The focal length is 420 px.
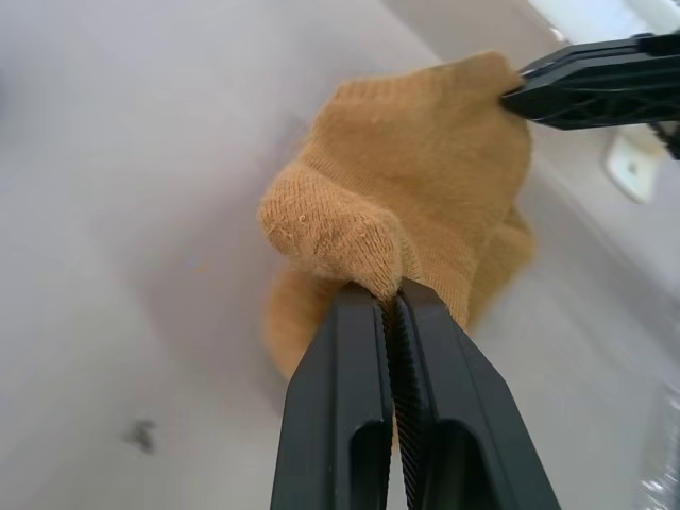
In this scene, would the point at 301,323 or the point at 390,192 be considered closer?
the point at 301,323

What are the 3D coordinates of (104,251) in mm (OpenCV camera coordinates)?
(-75, -2, 134)

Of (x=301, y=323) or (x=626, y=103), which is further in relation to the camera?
(x=626, y=103)

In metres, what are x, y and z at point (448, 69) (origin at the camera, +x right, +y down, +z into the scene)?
(0.044, -0.076, 0.167)

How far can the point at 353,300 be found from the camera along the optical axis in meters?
0.081

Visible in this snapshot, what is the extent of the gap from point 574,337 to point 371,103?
157mm

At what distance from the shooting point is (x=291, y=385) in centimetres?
6.5

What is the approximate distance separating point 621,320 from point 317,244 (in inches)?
8.87

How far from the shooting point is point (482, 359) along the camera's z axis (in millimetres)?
69

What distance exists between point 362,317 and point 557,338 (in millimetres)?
170

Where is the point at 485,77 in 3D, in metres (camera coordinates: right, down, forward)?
(0.060, -0.075, 0.171)

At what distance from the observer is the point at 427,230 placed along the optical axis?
0.500 feet

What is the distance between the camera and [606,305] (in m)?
0.240

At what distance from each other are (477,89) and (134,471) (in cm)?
17.9

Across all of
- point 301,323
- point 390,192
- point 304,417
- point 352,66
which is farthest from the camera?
point 352,66

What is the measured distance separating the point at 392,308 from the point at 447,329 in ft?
0.046

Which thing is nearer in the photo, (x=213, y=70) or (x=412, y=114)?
(x=412, y=114)

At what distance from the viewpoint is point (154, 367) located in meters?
0.123

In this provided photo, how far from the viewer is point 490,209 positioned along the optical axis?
17.1 cm

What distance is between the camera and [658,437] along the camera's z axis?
8.07 inches

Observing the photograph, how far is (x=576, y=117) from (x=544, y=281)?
0.088 meters

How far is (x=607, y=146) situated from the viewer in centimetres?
34.9

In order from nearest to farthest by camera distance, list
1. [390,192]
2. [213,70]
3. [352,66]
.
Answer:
[390,192]
[213,70]
[352,66]
